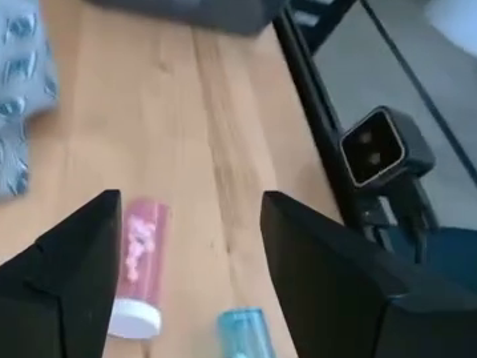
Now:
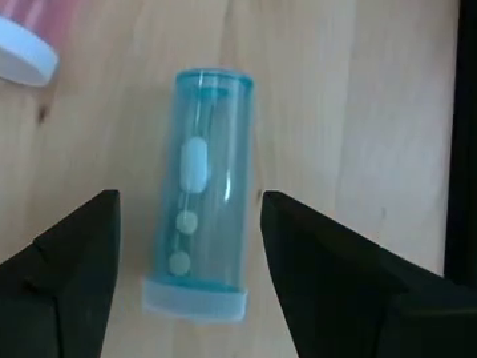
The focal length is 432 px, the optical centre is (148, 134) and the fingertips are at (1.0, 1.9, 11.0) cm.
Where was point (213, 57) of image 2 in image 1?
[232, 302]
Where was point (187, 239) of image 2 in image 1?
out of view
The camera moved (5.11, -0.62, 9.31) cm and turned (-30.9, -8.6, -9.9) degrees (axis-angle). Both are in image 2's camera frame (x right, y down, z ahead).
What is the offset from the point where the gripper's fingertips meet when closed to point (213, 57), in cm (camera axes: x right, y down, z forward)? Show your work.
In image 1: (232, 302)
Lens distortion: small
Corrected for the turn = (232, 302) rotated by (30.9, 8.6, 9.9) degrees = (285, 80)
Parallax in x = 285 - 213 = 72 px
Pixels from centre = 285 - 148 = 137 px
Depth = (focal length * move right - pixels from centre * move ahead) / parallax = (432 * 5.11 - 137 * 9.31) / 72 = (2207.52 - 1275.47) / 72 = 932.05 / 72 = 12.9 cm
Right of the camera = (x - centre x) * depth / focal length = (213 - 148) * 12.9 / 432 = 1.9 cm
Down from the camera = (y - centre y) * depth / focal length = (57 - 134) * 12.9 / 432 = -2.3 cm
From the fingertips = (right, down, depth) - fingertips = (1.9, -2.3, 12.9) - (1.0, 1.9, 11.0) = (0.9, -4.2, 1.9) cm
Would the fingertips close on that exact spot? no
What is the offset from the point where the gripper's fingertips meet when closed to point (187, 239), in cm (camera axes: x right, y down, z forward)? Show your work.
In image 1: out of view, so can't triangulate
Depth ≈ 11.2 cm
Right of the camera = (x - centre x) * depth / focal length = (187 - 148) * 11.2 / 432 = 1.0 cm
Down from the camera = (y - centre y) * depth / focal length = (239 - 134) * 11.2 / 432 = 2.7 cm
From the fingertips = (right, down, depth) - fingertips = (1.0, 2.7, 11.2) - (1.0, 1.9, 11.0) = (0.0, 0.8, 0.2) cm
Would the fingertips close on that exact spot? yes
